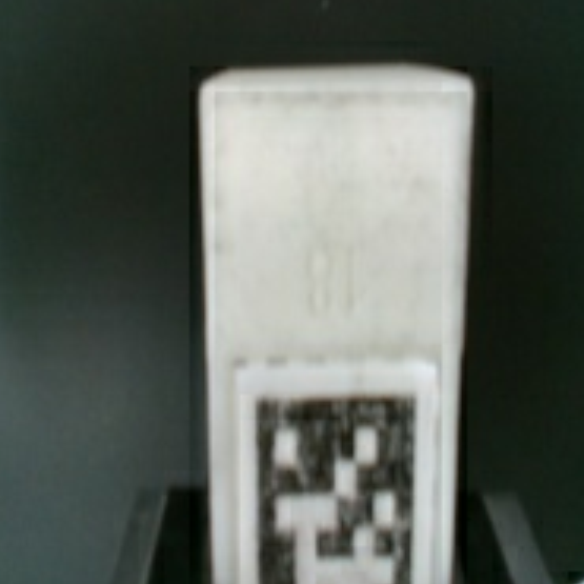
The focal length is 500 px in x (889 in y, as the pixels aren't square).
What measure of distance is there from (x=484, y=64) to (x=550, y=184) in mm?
18

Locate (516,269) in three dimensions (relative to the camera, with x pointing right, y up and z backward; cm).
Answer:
(4.1, 0.2, -9.1)

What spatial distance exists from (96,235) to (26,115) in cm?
1.5

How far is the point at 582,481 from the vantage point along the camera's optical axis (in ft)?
0.33

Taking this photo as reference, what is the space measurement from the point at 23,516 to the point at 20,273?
0.03 meters

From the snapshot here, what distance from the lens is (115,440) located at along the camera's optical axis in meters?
0.10

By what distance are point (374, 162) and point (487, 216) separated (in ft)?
0.15

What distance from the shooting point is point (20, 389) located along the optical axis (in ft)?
0.31

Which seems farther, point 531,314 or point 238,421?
point 531,314

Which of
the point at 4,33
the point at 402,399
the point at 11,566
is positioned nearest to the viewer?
the point at 402,399

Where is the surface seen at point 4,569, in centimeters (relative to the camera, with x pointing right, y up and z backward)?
(-5.9, -3.2, -10.4)

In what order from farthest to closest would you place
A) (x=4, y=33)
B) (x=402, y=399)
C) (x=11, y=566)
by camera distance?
(x=11, y=566) > (x=4, y=33) > (x=402, y=399)

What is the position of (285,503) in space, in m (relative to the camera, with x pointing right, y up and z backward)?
(-0.001, -0.013, -0.055)

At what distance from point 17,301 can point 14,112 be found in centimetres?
2.0

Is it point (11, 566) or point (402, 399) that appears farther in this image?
point (11, 566)

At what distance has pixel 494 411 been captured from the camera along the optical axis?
98mm

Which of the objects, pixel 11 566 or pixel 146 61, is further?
pixel 11 566

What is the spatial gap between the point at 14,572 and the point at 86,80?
6.1cm

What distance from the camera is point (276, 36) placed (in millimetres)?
81

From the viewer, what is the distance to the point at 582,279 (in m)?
0.09

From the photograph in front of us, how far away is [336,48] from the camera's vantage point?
0.269ft

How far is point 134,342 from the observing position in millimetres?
94

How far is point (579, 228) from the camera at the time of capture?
0.09 m
